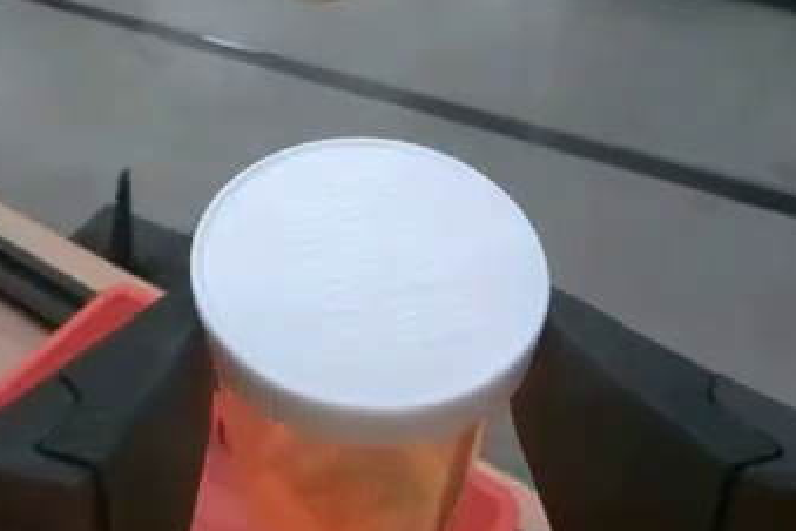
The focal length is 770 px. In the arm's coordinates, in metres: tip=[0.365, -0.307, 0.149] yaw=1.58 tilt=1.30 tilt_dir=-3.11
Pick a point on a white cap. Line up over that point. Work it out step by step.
White cap: pixel (369, 276)
Where the gripper would land: (359, 306)
Offset right in the image ~ 0.001 m
Offset up in the image ~ -0.011 m, ignoring height (the point only appears above the landing spot because of the viewpoint)
Image right, in the arm's axes = (cos(yaw), sin(yaw)) = (cos(1.58), sin(1.58)) = (-0.009, 1.000)
Image up, in the arm's axes = (-sin(yaw), cos(yaw)) = (-1.000, -0.009)
Move = offset right * image right + offset up * image up = 0.001 * (-0.009, 1.000) + (-0.011) * (-1.000, -0.009) = (0.011, 0.001) m
New position = tip + move = (0.365, -0.307) + (0.011, 0.001) = (0.376, -0.306) m
Distance to move = sqrt(0.011**2 + 0.001**2) = 0.011 m
Lined up already (within 0.02 m)? 0.011 < 0.02, so yes
